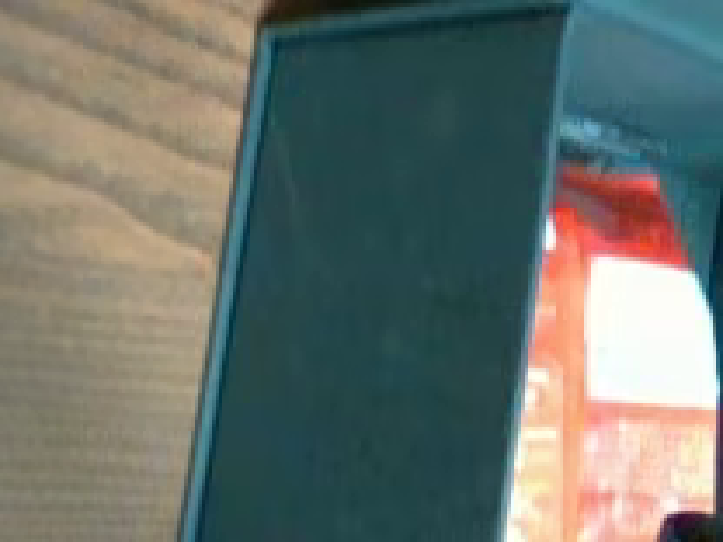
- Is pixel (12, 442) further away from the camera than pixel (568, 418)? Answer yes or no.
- no
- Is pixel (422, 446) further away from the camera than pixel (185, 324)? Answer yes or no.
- no
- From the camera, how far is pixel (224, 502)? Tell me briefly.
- From the viewpoint of this photo, pixel (224, 502) is 254 mm away.
